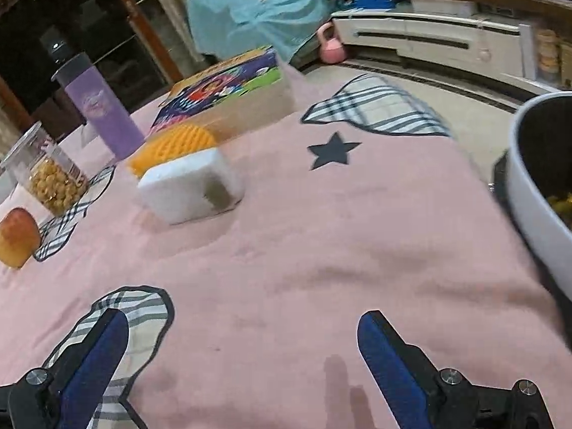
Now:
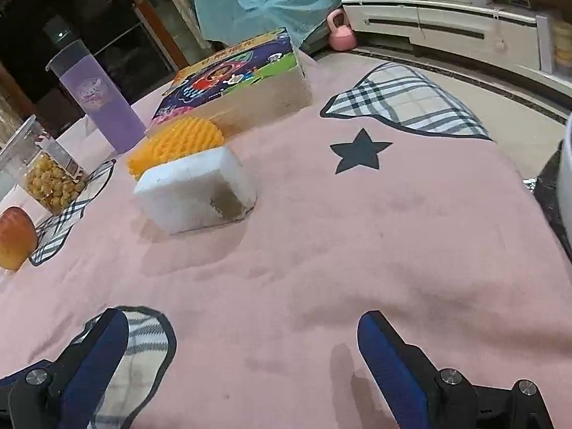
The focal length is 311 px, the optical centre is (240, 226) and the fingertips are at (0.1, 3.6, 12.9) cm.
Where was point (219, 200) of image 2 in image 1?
[212, 193]
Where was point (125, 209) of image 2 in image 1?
[127, 206]
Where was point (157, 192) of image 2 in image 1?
[158, 187]
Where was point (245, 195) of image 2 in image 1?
[234, 188]
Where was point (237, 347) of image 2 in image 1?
[226, 311]
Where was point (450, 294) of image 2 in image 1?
[407, 260]
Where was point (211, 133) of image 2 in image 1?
[205, 138]
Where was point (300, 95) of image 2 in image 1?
[284, 104]
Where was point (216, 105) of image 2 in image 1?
[209, 114]
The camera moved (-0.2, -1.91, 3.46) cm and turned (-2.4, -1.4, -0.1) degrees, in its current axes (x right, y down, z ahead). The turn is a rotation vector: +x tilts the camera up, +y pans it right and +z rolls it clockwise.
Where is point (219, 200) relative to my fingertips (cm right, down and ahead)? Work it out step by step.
Match in image 1: (212, 193)
Lens distortion: small
Corrected for the turn = (212, 193) rotated by (2.4, 1.4, 0.1) degrees = (220, 180)
Shift in y = 180 − 200 = -20 px
Pixels from centre = 180 − 226 = -46 px
Depth = (focal length × move down − pixels from centre × move ahead) / shift = (311 × (-1.91) − (-46) × 3.46) / (-20) = (-594.01 − (-159.16)) / (-20) = -434.85 / (-20) = 21.7 cm
Right of the camera = (x − centre x) × depth / focal length = (219 − 240) × 21.7 / 311 = -1.5 cm
Down from the camera = (y − centre y) × depth / focal length = (200 − 226) × 21.7 / 311 = -1.8 cm
From the fingertips = (right, down, depth) − fingertips = (-1.5, -1.8, 21.7) − (0.1, 3.6, 12.9) = (-1.6, -5.4, 8.8) cm
Between the fingers? no
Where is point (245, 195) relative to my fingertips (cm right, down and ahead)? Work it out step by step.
Match in image 1: (234, 188)
Lens distortion: small
Corrected for the turn = (234, 188) rotated by (2.4, 1.4, 0.1) degrees = (242, 175)
Shift in y = 175 − 195 = -20 px
Pixels from centre = 175 − 226 = -51 px
Depth = (focal length × move down − pixels from centre × move ahead) / shift = (311 × (-1.91) − (-51) × 3.46) / (-20) = (-594.01 − (-176.46)) / (-20) = -417.55 / (-20) = 20.9 cm
Right of the camera = (x − centre x) × depth / focal length = (245 − 240) × 20.9 / 311 = 0.3 cm
Down from the camera = (y − centre y) × depth / focal length = (195 − 226) × 20.9 / 311 = -2.1 cm
From the fingertips = (right, down, depth) − fingertips = (0.3, -2.1, 20.9) − (0.1, 3.6, 12.9) = (0.2, -5.7, 8.0) cm
Between the fingers? no
